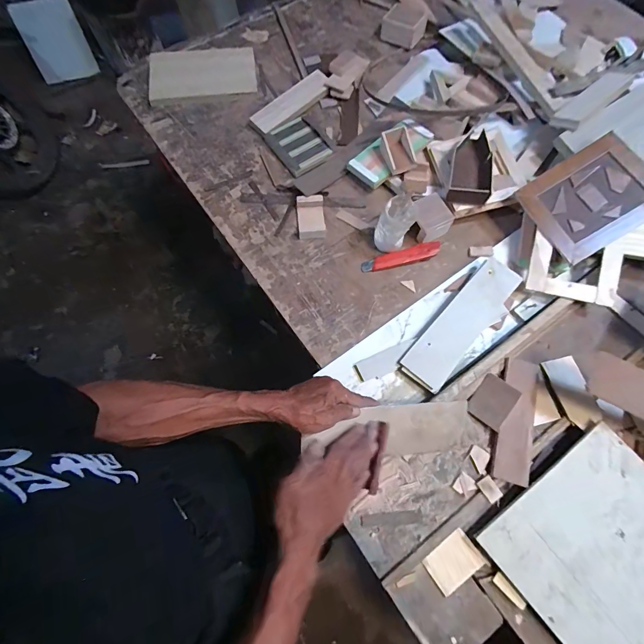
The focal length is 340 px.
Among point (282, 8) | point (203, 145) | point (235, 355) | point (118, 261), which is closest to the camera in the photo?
point (203, 145)

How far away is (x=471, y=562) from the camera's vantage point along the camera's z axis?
0.48 meters

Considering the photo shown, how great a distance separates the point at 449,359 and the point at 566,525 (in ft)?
0.90

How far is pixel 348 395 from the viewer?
1.517ft

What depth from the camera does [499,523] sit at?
0.48 m

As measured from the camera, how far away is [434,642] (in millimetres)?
461

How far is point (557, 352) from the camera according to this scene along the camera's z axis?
1.874ft

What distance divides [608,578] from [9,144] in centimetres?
215.8

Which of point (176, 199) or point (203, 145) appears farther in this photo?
point (176, 199)

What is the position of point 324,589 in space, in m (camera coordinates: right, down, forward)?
(0.010, 0.878, 1.123)

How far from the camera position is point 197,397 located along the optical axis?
40.0cm

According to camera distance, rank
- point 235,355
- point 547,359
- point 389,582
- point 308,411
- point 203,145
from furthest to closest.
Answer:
point 235,355 → point 203,145 → point 547,359 → point 389,582 → point 308,411

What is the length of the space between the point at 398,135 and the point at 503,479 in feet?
2.05

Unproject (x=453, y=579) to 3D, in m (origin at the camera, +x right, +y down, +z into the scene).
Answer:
(0.184, 0.359, 0.478)

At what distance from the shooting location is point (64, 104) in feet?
5.14

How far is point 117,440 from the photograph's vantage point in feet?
1.18

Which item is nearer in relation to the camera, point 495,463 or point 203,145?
point 495,463

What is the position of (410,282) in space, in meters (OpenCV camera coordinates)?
(0.164, -0.073, 0.634)

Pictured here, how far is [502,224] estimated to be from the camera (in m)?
0.67

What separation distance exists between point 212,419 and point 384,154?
57.1 cm

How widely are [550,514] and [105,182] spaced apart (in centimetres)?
194.7

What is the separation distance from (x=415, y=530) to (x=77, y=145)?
2009 millimetres
